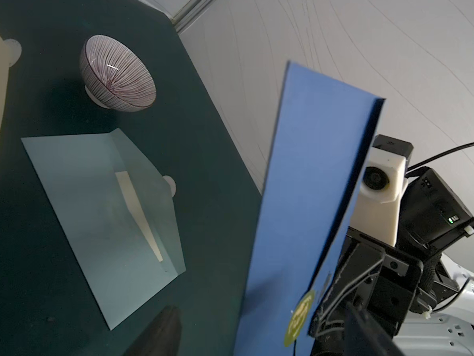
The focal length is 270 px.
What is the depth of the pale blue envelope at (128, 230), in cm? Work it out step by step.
Real size ≈ 21.7 cm
Endpoints: (84, 134), (157, 292)
Size in pixels = √((157 - 84)² + (292 - 134)²) = 174 px
Depth = focal length · real size / size in pixels = 270 · 21.7 / 174 = 33.7 cm
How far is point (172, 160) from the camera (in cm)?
50.1
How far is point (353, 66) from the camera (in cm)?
69.0
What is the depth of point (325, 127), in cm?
9.5
